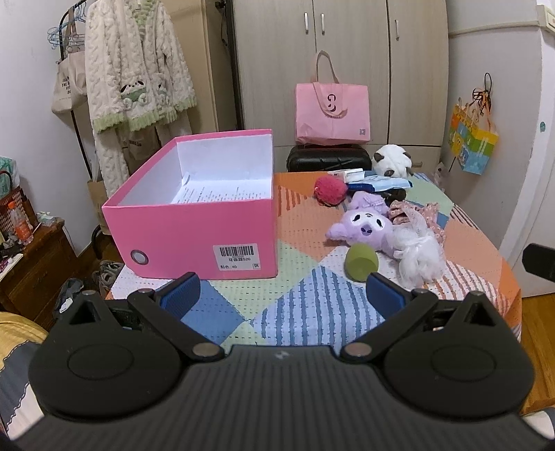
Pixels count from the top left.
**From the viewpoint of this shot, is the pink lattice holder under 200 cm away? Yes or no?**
This photo doesn't show any pink lattice holder.

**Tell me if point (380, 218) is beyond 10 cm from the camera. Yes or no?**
yes

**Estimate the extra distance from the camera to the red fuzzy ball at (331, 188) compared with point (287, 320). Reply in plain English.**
Roughly 18.1 cm.

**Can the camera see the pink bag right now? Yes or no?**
yes

